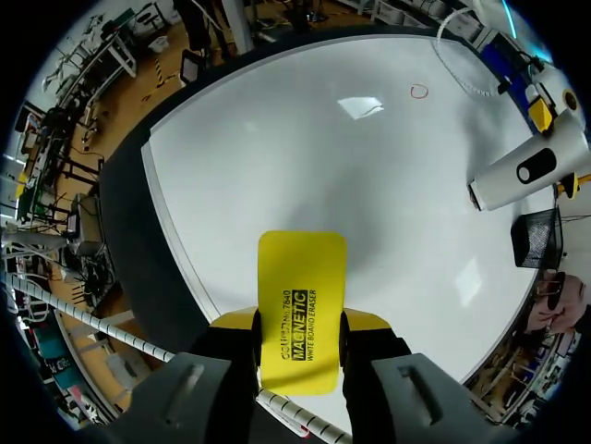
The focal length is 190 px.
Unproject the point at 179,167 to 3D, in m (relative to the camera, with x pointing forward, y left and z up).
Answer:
(0.186, 0.139, 0.068)

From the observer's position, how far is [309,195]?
179 mm

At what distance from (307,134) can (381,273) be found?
0.514 feet

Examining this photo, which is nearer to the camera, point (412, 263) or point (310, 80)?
point (412, 263)

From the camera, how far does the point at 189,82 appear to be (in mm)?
205

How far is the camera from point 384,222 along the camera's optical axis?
17.5cm

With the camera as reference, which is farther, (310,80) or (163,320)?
(310,80)

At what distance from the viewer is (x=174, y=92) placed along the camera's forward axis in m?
0.20

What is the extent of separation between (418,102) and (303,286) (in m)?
0.27

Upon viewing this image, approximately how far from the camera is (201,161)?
18.6cm

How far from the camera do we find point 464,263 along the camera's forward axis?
168 millimetres

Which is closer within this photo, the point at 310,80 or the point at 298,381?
the point at 298,381

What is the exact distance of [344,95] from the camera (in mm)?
191

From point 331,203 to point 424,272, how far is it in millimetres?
122

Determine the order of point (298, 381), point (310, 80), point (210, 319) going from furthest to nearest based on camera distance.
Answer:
point (310, 80) → point (210, 319) → point (298, 381)

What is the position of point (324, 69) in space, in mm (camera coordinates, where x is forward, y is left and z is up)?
(196, -32, 209)

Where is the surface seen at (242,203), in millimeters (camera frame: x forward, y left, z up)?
(180, 55, 23)

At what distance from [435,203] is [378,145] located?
90 mm

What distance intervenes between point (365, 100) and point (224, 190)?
0.19m

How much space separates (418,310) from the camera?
166 millimetres

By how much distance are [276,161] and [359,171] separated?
0.271 feet

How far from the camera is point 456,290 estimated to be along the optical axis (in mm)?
165

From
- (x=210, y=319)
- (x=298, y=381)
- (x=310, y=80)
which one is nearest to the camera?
(x=298, y=381)
